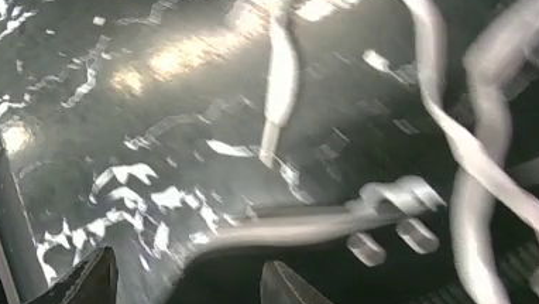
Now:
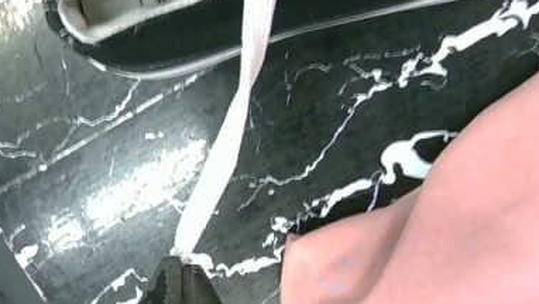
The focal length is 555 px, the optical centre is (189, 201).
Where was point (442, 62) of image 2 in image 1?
out of view
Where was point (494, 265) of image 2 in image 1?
out of view
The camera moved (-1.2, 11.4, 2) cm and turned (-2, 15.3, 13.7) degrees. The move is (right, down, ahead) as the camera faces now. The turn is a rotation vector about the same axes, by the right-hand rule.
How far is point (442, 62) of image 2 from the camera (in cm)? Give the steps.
Same point in image 1: out of view, so can't triangulate
Depth by eye ≈ 22.5 cm
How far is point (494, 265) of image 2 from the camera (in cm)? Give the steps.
Same point in image 1: out of view, so can't triangulate
Depth by eye ≈ 21.5 cm
